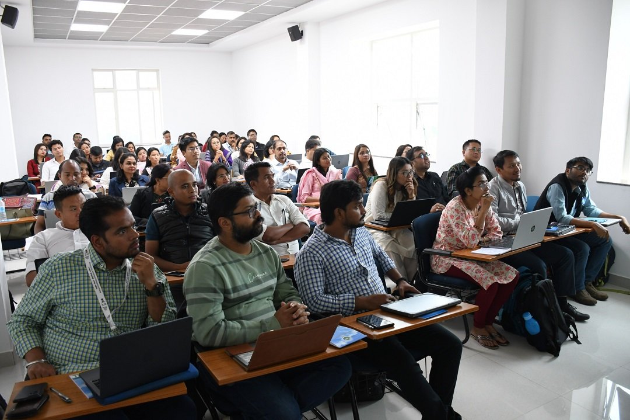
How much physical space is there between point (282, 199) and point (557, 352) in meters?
2.13

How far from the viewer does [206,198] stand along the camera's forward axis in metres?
4.22

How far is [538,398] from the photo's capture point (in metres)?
2.75

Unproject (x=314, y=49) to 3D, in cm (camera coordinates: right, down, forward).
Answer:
(-2, -301, 921)

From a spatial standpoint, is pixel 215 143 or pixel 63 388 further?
pixel 215 143

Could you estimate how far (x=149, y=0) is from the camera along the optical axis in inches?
304

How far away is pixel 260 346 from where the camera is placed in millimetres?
1631

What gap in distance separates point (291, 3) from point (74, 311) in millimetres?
7382

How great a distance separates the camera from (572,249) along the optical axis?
4152 mm

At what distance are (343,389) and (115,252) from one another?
1451 millimetres

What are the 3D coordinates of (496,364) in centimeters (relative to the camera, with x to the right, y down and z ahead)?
(117, 99, 315)

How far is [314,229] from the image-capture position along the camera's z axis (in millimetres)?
2555

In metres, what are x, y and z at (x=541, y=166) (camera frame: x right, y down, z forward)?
(2.49, -0.48, 5.42)

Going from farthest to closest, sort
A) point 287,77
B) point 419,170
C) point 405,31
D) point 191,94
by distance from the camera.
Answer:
point 191,94
point 287,77
point 405,31
point 419,170

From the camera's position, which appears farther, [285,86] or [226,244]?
[285,86]

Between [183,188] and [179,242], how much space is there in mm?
345

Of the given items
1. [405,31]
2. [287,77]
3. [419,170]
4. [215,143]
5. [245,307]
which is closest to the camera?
[245,307]

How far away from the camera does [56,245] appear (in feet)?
9.23

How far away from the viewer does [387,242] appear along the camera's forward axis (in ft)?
13.0

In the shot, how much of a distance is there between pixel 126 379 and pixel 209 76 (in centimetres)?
1295

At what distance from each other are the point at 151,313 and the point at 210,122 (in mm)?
12287

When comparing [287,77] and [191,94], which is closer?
[287,77]

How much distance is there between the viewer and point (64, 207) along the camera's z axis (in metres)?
2.85
